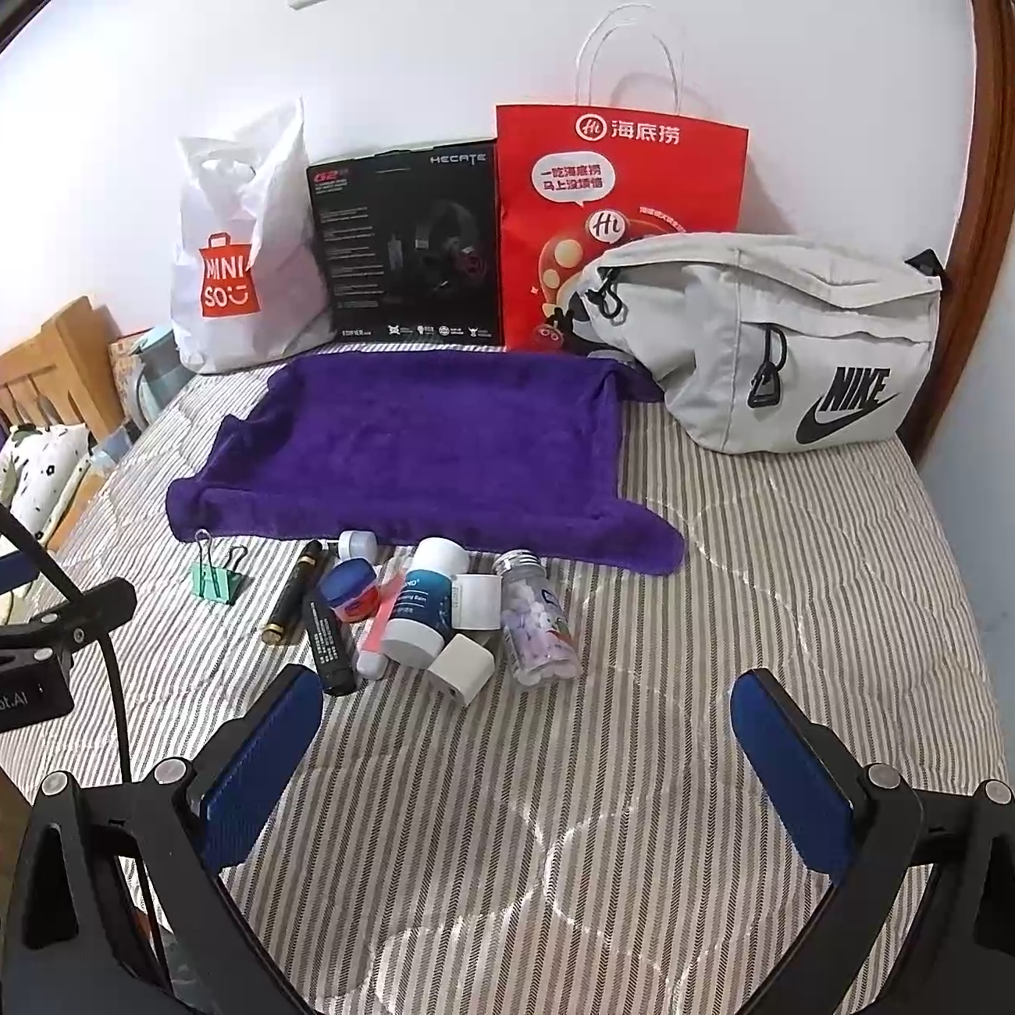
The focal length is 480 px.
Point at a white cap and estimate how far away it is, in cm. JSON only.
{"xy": [463, 667], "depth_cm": 25.0}
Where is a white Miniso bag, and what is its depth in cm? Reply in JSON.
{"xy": [246, 283], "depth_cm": 40.9}
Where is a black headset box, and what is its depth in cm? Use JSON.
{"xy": [402, 223], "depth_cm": 41.5}
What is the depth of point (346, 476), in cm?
37.8
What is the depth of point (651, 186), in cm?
33.9
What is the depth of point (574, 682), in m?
0.27
